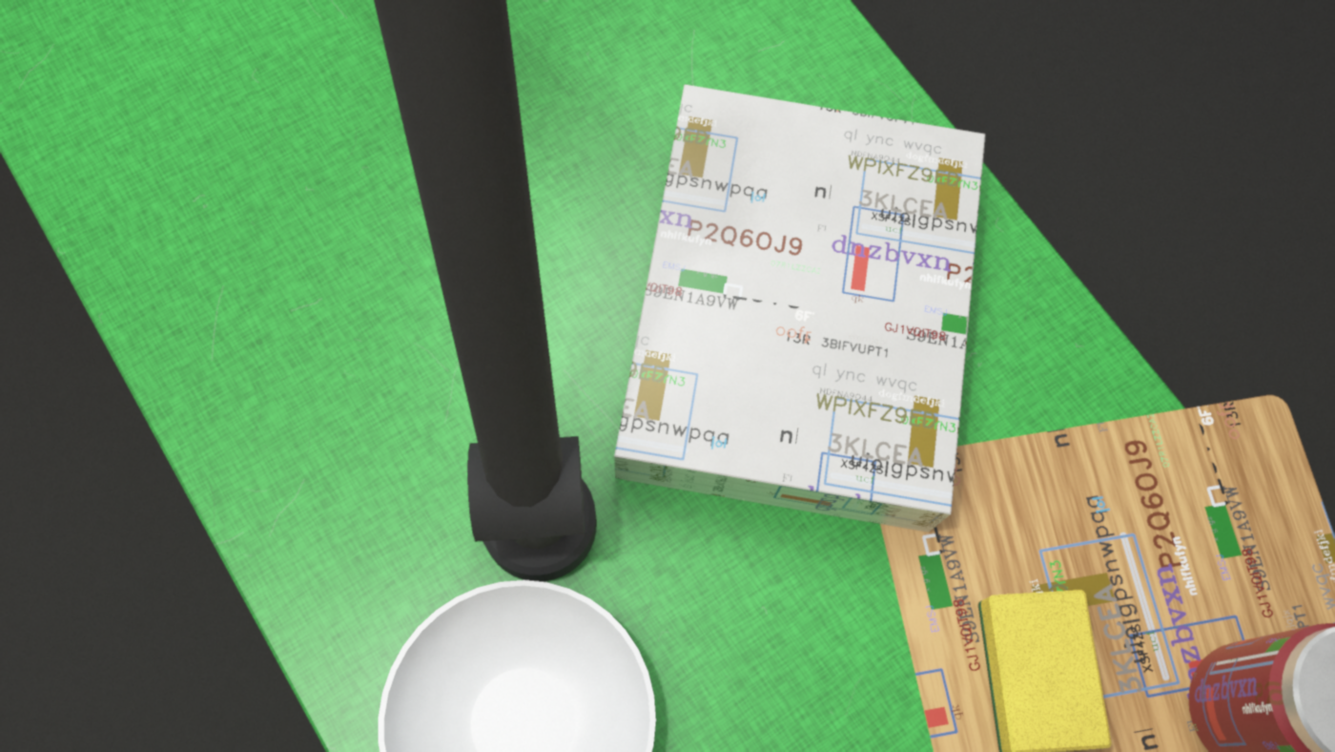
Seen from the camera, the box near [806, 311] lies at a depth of 29.3 in.
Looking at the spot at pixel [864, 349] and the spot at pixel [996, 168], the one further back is the spot at pixel [996, 168].
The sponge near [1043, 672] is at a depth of 27.8 in.
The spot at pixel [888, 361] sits 29.0 in from the camera.
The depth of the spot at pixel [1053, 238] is 60.7 in.
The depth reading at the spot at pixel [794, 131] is 31.0 in.
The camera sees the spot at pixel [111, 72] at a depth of 33.4 in.
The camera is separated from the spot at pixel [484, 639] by 28.2 in.
